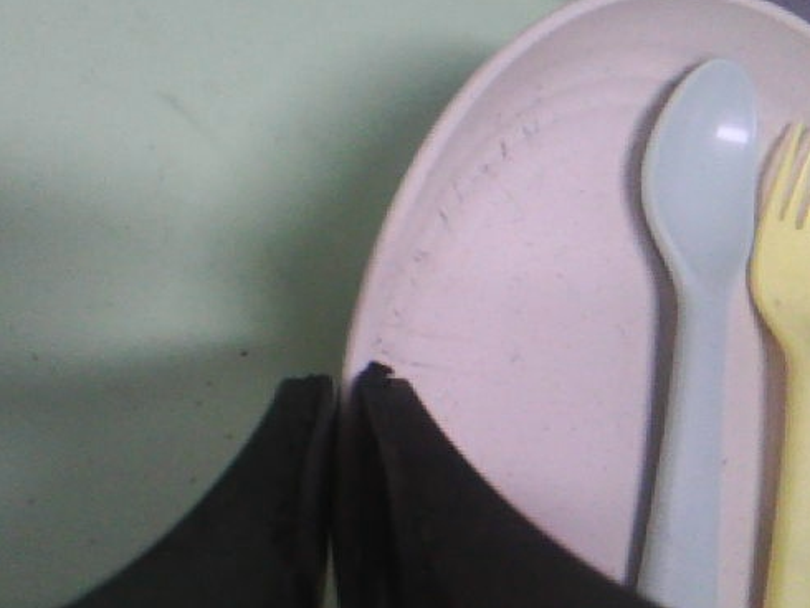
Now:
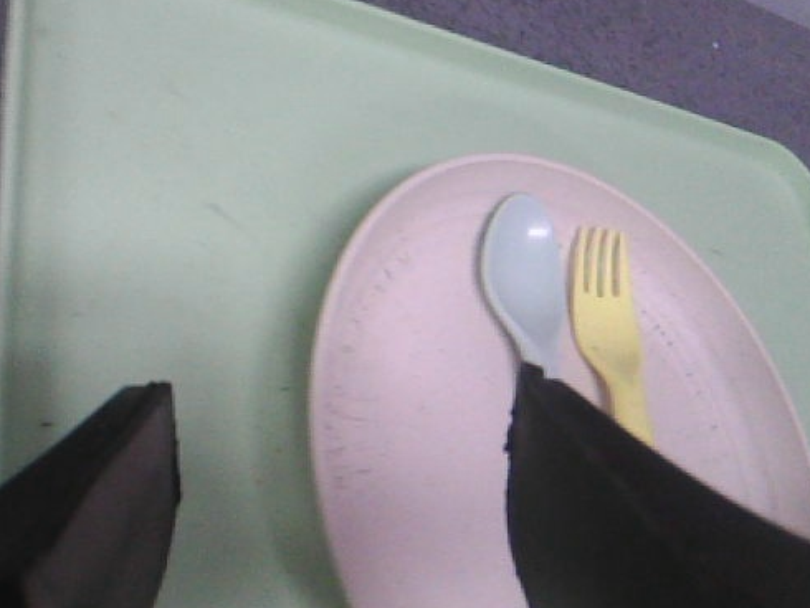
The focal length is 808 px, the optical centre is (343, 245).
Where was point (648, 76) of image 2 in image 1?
hidden
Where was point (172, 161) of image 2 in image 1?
[111, 30]
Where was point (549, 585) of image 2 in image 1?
on the gripper
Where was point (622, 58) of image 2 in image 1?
out of view
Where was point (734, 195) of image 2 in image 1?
hidden
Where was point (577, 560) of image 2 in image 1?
on the gripper
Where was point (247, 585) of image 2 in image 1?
out of view
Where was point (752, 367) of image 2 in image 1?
out of view
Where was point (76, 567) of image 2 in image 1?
on the gripper
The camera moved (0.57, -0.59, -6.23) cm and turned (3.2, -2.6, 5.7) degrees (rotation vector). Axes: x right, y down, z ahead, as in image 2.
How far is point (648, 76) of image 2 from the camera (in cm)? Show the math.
Match in image 1: hidden, so can't triangulate
Estimated depth ≈ 39.7 cm
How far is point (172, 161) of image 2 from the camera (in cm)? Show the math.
Match in image 1: (111, 30)
Lens distortion: small
Without the rotation = (111, 30) rotated by (-3.2, 2.6, -5.7) degrees = (135, 101)
Shift in y = 101 − 161 = -60 px
Pixels from centre = 101 − 245 = -144 px
Depth = (focal length × move down − pixels from centre × move ahead) ÷ shift = (808 × (-0.59) − (-144) × (-6.23)) ÷ (-60) = (-476.72 − 897.12) ÷ (-60) = -1373.84 ÷ (-60) = 22.9 cm
